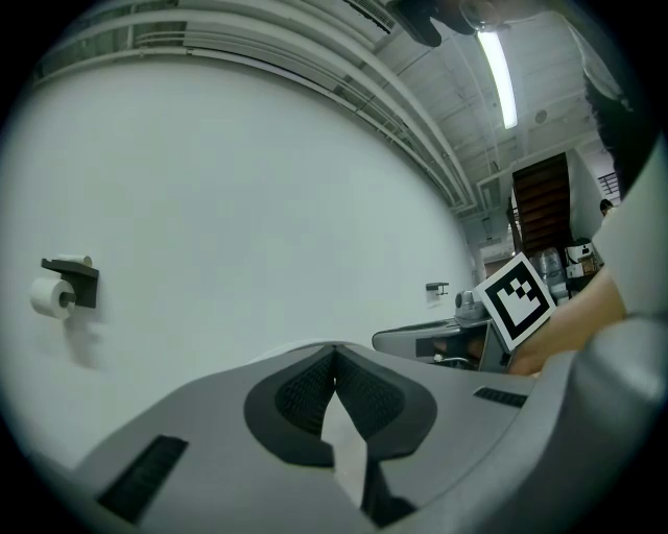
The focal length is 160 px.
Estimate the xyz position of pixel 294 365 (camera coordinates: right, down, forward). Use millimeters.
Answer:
(-20, 54, 77)

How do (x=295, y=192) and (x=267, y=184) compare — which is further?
(x=295, y=192)

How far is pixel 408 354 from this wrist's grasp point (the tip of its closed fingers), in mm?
94

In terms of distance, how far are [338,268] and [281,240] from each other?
0.792ft

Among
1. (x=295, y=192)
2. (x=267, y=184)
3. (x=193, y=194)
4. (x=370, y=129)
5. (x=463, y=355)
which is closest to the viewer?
(x=463, y=355)

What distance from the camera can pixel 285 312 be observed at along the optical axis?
45.3cm

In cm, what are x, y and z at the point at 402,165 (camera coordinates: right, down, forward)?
(75.5, -107.4, 142.2)

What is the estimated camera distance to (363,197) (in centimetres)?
83.0

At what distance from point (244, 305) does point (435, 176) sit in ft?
8.18

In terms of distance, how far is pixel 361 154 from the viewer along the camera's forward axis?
3.171ft

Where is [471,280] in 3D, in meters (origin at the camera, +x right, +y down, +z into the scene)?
(2.650, 0.261, 2.404)

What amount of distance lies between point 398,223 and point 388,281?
44.8 centimetres

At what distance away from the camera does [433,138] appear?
4.411 ft

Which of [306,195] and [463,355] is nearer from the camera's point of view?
[463,355]

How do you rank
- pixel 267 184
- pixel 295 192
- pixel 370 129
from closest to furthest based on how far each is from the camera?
pixel 267 184, pixel 295 192, pixel 370 129

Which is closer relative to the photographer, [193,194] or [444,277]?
[193,194]

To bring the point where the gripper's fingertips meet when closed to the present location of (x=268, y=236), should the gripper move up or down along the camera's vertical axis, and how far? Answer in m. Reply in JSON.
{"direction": "up", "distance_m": 0.149}

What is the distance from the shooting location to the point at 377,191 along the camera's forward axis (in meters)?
0.94

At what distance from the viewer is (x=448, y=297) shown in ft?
4.40

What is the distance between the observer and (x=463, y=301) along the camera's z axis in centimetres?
15.3

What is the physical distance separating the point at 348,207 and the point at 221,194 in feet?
1.75

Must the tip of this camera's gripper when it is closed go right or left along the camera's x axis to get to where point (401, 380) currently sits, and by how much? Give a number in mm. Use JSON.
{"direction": "right", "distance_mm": 23}

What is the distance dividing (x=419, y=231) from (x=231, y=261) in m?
1.32

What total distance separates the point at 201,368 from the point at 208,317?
13.4 centimetres

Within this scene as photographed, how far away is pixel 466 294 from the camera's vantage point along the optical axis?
0.15 meters

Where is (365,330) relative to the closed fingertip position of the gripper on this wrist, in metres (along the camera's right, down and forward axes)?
(0.136, 0.212, 0.510)

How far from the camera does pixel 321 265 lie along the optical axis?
56.9cm
